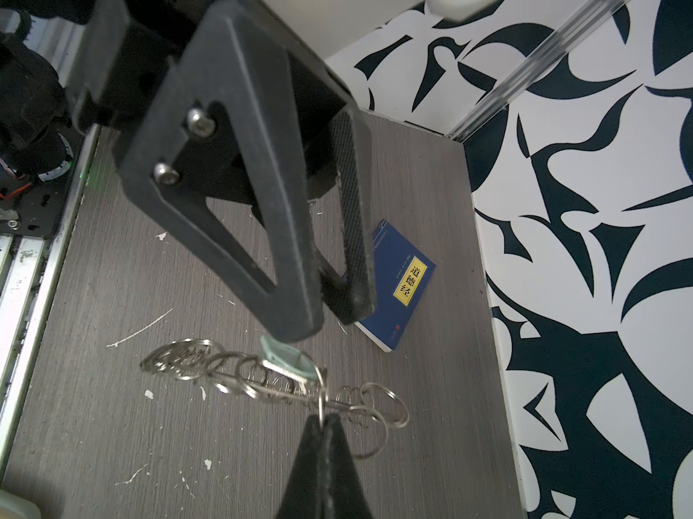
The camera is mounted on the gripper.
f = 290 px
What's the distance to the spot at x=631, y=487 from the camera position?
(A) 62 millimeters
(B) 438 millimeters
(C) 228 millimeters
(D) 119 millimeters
B
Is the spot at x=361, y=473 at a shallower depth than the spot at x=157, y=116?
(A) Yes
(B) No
B
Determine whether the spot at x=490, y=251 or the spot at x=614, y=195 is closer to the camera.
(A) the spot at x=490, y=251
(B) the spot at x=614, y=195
B
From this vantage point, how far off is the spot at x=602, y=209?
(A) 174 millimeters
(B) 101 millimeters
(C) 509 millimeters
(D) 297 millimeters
C
